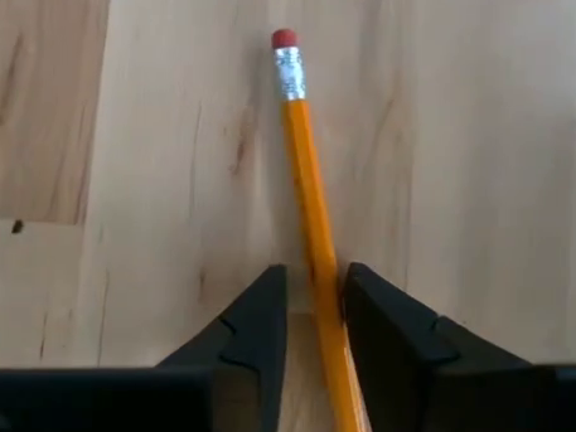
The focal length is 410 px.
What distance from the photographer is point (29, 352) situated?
0.096 m

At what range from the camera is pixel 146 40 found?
97 millimetres

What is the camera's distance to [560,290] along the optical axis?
10.3cm

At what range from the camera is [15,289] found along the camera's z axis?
9.6 cm

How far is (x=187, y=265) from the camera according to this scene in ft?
0.321

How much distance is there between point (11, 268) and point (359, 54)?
0.098 m

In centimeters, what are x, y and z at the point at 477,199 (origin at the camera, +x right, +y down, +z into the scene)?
(4.6, -0.4, 10.0)

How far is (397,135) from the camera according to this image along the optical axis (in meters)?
0.100

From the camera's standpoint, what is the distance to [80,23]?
3.80 inches

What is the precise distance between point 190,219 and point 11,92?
0.052 meters

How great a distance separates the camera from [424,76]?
0.101m

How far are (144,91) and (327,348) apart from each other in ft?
0.244

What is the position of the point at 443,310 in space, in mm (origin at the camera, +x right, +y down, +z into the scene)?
(37, 23, 100)

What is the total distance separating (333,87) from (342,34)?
13 mm

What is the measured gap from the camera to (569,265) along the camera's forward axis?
0.338ft

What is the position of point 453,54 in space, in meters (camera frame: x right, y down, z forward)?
(0.041, -0.040, 0.101)

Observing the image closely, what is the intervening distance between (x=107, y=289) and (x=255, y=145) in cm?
4.9
